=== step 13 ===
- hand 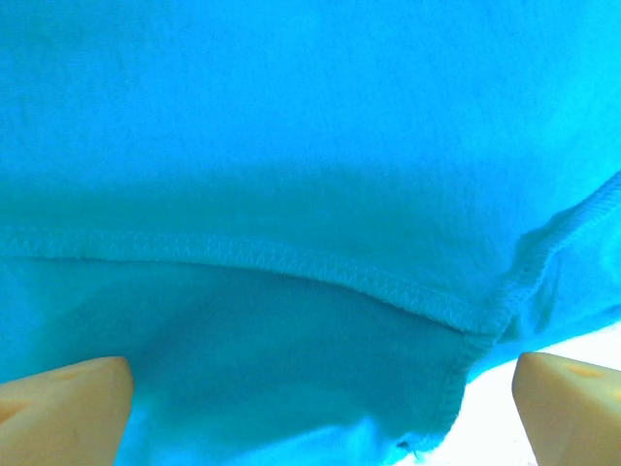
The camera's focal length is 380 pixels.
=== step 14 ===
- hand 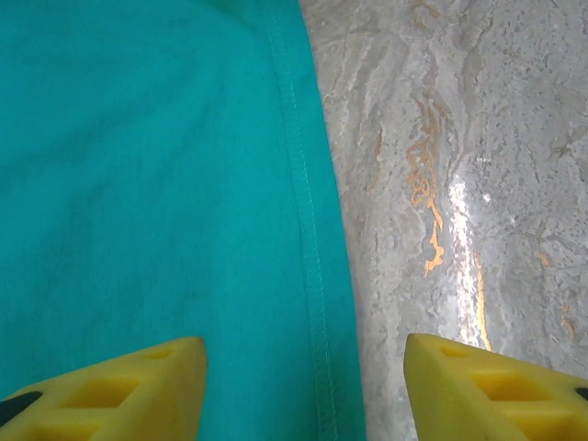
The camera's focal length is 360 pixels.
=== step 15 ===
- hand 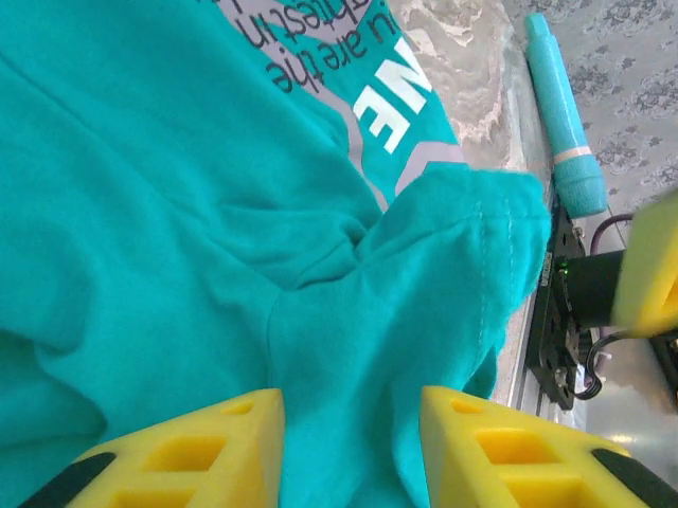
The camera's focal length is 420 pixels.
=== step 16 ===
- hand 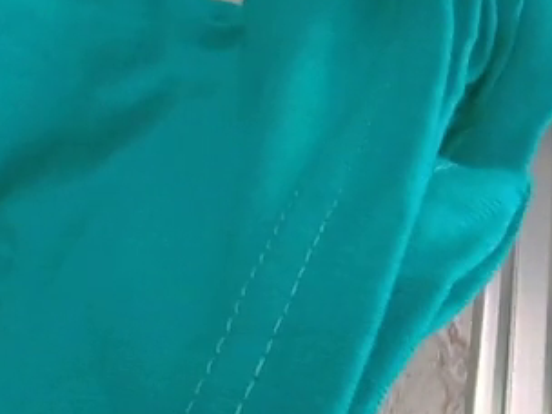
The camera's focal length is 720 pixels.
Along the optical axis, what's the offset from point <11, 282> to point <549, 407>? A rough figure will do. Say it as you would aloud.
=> twelve centimetres
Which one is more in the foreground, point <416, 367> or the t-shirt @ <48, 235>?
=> the t-shirt @ <48, 235>
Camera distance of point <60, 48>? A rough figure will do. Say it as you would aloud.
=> twenty-three centimetres
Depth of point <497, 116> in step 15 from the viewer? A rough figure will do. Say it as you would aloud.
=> thirty-six centimetres
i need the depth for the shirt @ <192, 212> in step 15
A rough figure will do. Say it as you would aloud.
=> twelve centimetres
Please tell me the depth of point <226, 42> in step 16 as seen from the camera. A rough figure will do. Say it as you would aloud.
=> twenty-six centimetres
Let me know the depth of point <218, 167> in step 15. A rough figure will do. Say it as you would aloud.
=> thirteen centimetres
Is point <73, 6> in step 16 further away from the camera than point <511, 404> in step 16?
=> no
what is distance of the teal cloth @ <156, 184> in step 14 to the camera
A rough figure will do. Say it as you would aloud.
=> fifteen centimetres
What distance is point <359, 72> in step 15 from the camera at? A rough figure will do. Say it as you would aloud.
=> twenty-two centimetres
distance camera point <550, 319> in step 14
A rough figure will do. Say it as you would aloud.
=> thirteen centimetres
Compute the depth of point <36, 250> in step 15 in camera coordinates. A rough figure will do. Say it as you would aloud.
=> nine centimetres
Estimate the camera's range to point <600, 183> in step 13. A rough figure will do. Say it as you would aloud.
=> twelve centimetres
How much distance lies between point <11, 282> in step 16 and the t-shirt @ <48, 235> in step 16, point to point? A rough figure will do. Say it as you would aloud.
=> two centimetres
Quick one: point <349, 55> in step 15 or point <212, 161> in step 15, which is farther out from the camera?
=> point <349, 55> in step 15
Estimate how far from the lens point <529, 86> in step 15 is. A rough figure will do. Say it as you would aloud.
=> forty-five centimetres
